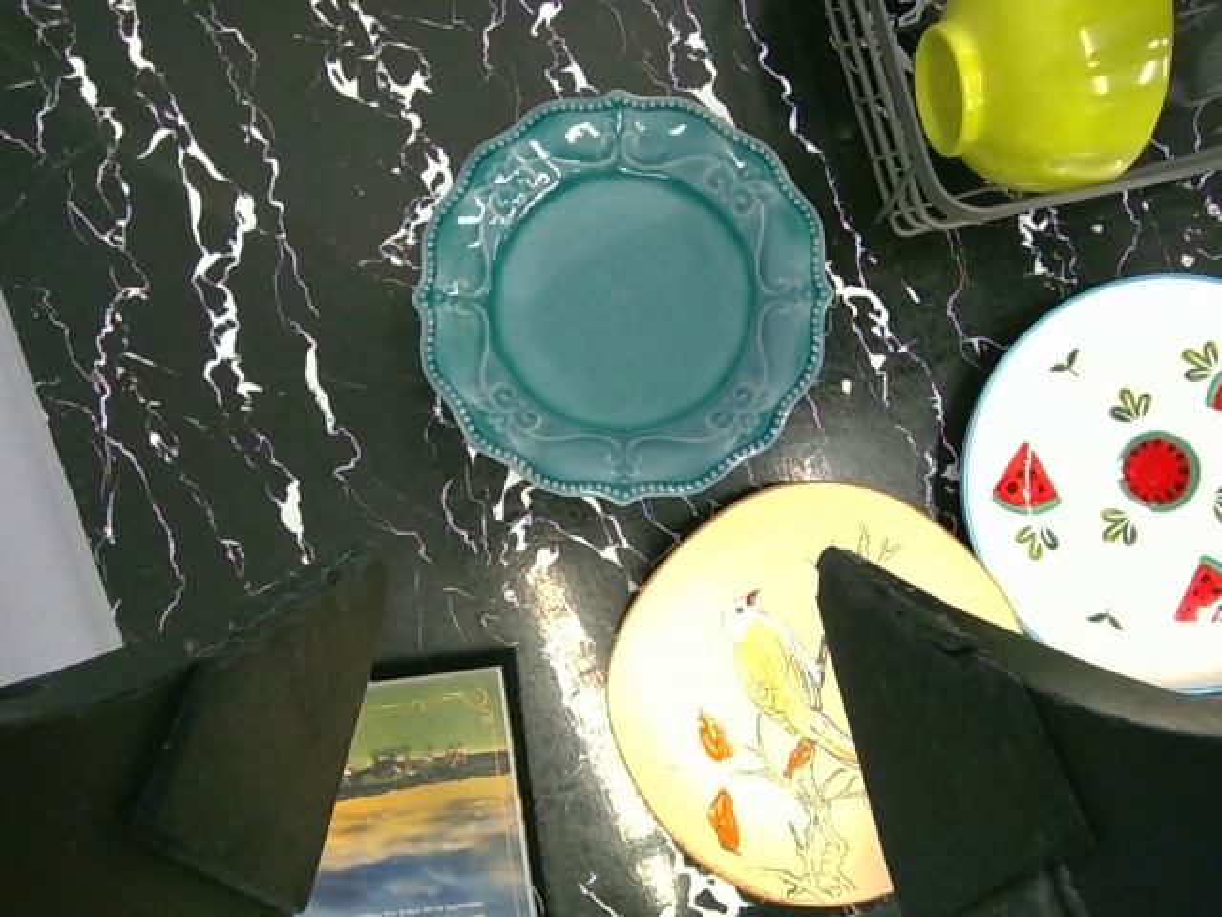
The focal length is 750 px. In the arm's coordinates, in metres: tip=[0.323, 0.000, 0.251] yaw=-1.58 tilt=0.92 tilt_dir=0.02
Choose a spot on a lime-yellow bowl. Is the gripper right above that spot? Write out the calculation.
Lime-yellow bowl: at (1041, 90)
Going straight down, the gripper lands at: (624, 528)
Offset right in the image ≈ 0.158 m
Offset up in the image ≈ 0.170 m
Image right, in the arm's axes = (cos(yaw), sin(yaw)) = (cos(-1.58), sin(-1.58)) = (-0.009, -1.000)
Image up, in the arm's axes = (-sin(yaw), cos(yaw)) = (1.000, -0.009)
Move = offset right × image right + offset up × image up = 0.158 × (-0.009, -1.000) + 0.170 × (1.000, -0.009) = (0.169, -0.160) m
Goal = tip + move = (0.323, 0.000) + (0.169, -0.160) = (0.492, -0.160) m
Length of the move = √(0.169² + (-0.160)²) = 0.233 m
Lined up (within 0.02 m)? 0.233 ≥ 0.02, so no
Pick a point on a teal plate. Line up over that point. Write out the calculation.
Teal plate: at (625, 291)
Going straight down, the gripper lands at: (624, 528)
Offset right in the image ≈ -0.001 m
Offset up in the image ≈ 0.122 m
Image right, in the arm's axes = (cos(yaw), sin(yaw)) = (cos(-1.58), sin(-1.58)) = (-0.009, -1.000)
Image up, in the arm's axes = (-sin(yaw), cos(yaw)) = (1.000, -0.009)
Move = offset right × image right + offset up × image up = -0.001 × (-0.009, -1.000) + 0.122 × (1.000, -0.009) = (0.122, 0.000) m
Goal = tip + move = (0.323, 0.000) + (0.122, 0.000) = (0.445, 0.000) m
Length of the move = √(0.122² + 0.000²) = 0.122 m
Already lined up (within 0.02 m)? 0.122 ≥ 0.02, so no
